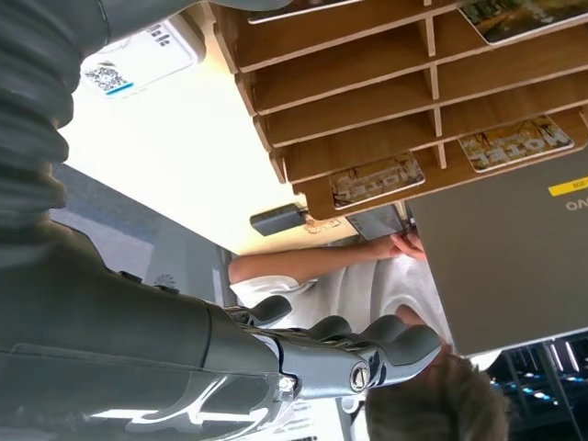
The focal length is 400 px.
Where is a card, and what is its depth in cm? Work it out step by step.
Pixel: (504, 146)
Edge pixels: (468, 156), (562, 130)
Size in the image = sqrt((562 - 468)**2 + (156 - 130)**2) = 98 px
Physical size ~ 5.3 cm
Depth = focal length * physical size / size in the image = 400 * 5.3 / 98 = 21.6 cm
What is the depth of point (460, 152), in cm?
26.1
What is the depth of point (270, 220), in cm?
54.2
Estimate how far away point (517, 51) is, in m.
0.226
